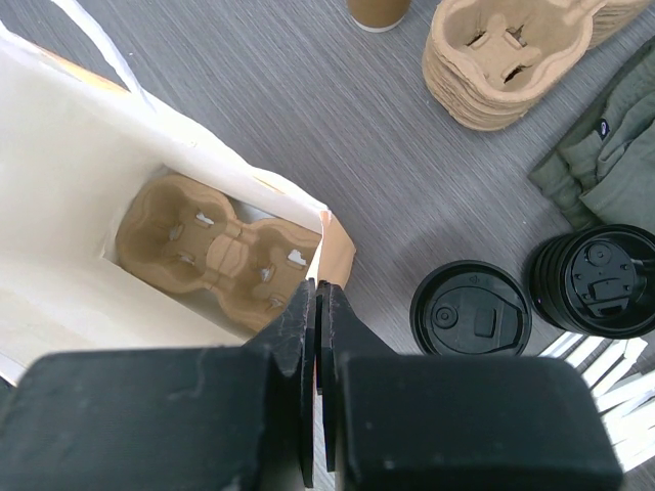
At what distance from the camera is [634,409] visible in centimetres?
35.6

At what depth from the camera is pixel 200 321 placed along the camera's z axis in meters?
0.345

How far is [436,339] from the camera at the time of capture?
0.290 m

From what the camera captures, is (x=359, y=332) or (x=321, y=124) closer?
(x=359, y=332)

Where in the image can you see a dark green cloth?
(614, 153)

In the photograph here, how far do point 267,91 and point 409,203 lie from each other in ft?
0.629

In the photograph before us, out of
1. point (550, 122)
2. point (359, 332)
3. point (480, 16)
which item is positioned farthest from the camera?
point (550, 122)

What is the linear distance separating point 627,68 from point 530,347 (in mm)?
275

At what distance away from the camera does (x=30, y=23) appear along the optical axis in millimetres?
461

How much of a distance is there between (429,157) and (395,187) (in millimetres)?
46

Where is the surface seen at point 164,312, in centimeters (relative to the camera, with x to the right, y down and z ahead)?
(-13.0, 5.3, 31.5)

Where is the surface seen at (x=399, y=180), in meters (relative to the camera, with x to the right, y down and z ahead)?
(0.071, -0.065, 0.405)

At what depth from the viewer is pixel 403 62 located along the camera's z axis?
413 mm

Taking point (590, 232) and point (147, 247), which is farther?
point (147, 247)

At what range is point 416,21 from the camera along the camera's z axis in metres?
0.415

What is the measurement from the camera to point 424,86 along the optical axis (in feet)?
1.342

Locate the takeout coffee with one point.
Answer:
(379, 10)

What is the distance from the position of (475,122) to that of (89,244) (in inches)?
14.19

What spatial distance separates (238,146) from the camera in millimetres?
424
